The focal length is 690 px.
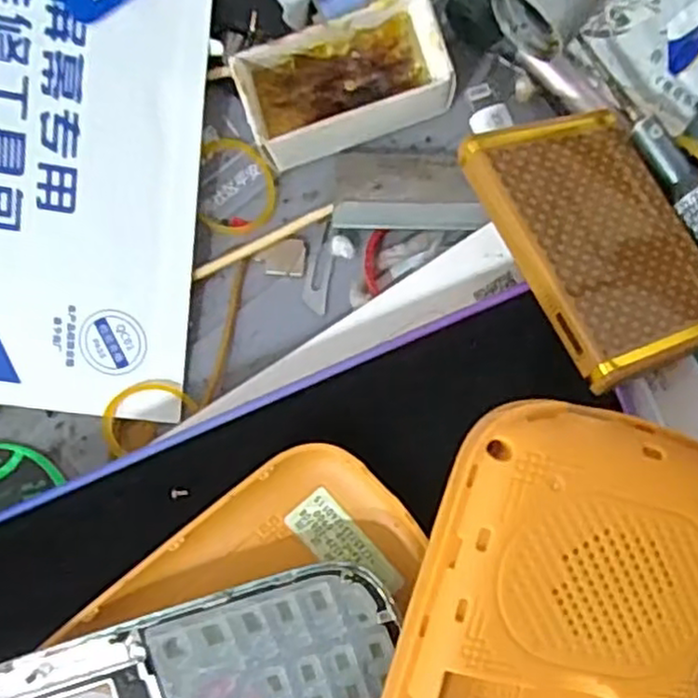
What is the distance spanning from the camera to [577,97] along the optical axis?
0.589ft

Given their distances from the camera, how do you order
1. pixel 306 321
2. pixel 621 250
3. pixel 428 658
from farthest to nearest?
pixel 306 321 > pixel 621 250 > pixel 428 658

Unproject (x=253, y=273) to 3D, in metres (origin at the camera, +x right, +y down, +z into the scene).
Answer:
(-0.023, -0.016, 0.186)

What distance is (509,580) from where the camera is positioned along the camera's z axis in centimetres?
9.4

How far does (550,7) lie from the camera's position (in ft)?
0.51

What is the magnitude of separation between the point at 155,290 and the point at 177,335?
1.2cm

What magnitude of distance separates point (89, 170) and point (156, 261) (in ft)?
0.08

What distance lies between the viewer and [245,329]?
0.600ft

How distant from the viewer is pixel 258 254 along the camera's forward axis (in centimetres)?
18.6

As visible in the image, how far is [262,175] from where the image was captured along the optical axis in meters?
0.19

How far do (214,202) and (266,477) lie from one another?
0.246 ft

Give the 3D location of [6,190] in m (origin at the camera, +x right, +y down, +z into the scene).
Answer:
(-0.078, -0.034, 0.182)

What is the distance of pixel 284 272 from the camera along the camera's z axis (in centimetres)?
18.5

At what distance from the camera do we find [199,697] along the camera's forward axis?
5.66 inches

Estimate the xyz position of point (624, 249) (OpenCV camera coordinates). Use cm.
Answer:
(6.0, -2.0, 15.0)

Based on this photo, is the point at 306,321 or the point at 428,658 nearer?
the point at 428,658

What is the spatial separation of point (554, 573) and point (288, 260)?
0.11 meters

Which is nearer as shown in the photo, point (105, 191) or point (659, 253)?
point (659, 253)

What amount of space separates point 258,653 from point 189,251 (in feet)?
0.32

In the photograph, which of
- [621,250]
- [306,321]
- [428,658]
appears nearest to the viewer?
[428,658]

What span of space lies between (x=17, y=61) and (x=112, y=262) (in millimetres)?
47

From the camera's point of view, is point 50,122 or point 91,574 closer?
point 91,574

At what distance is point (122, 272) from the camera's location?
7.17 inches
